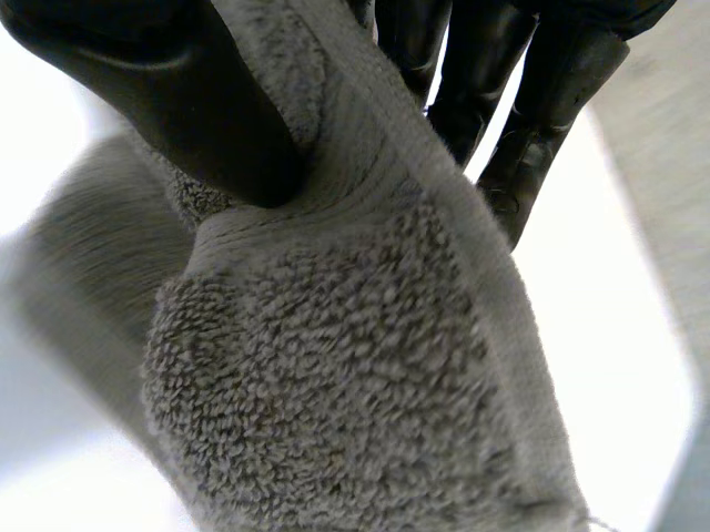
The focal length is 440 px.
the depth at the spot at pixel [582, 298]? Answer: Depth: 43.1 centimetres.
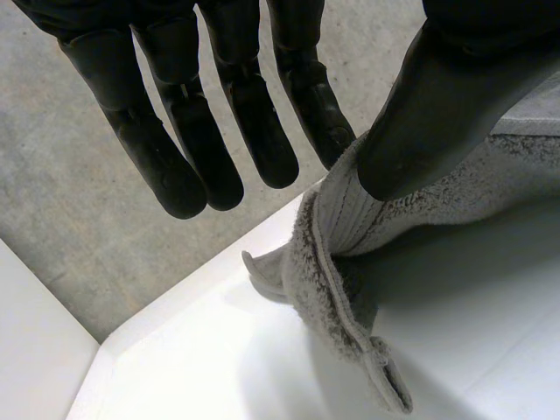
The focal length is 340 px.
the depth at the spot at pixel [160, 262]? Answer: Depth: 64.3 centimetres.
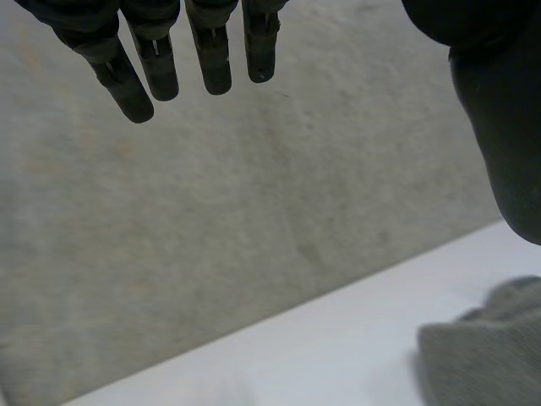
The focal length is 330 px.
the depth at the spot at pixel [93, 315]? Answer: Depth: 59.6 centimetres.
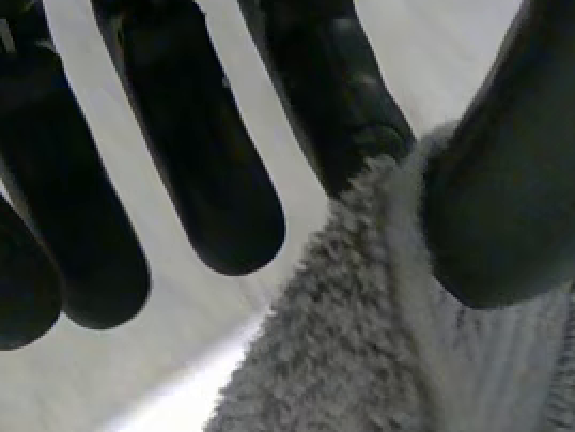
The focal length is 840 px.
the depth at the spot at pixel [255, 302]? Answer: Depth: 68.2 centimetres.
